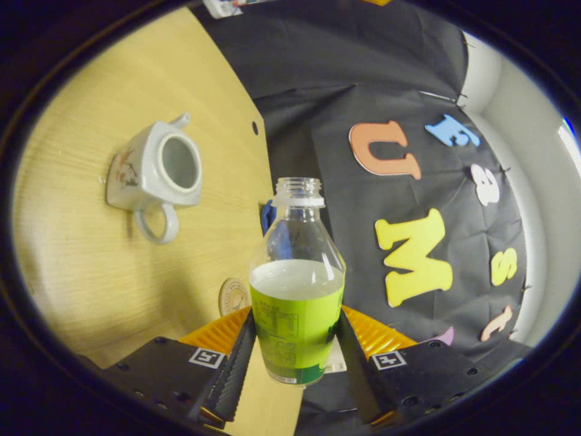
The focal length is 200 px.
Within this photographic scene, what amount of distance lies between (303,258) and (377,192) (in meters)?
0.61

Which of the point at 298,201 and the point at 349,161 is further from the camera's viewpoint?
the point at 349,161

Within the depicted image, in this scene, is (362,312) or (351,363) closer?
(351,363)

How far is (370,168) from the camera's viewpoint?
64.2 cm

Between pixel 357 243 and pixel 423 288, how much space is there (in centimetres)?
31.9

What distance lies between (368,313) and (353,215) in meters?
0.38

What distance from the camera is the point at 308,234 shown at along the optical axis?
105mm

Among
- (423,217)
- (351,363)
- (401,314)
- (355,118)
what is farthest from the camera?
(355,118)

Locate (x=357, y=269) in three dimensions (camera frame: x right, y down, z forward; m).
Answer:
(0.214, 0.188, 0.571)

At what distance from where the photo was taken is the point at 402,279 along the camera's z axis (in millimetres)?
537

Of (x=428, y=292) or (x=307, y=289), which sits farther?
(x=428, y=292)

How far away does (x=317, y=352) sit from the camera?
10.0 cm

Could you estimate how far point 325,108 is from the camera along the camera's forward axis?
0.70 metres

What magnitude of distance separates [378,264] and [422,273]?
0.586 ft

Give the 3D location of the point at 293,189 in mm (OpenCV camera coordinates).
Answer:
(2, -18, 107)

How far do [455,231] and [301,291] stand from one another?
77.6cm

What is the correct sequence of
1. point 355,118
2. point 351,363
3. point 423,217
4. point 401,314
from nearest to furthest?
point 351,363
point 401,314
point 423,217
point 355,118

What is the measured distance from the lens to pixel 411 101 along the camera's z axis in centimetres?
68.5

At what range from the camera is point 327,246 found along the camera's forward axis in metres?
0.11

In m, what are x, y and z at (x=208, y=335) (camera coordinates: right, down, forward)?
(-0.049, 0.076, 0.084)

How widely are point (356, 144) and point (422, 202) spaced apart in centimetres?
35.8

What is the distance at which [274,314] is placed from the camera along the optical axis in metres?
0.10

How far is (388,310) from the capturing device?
1.695ft
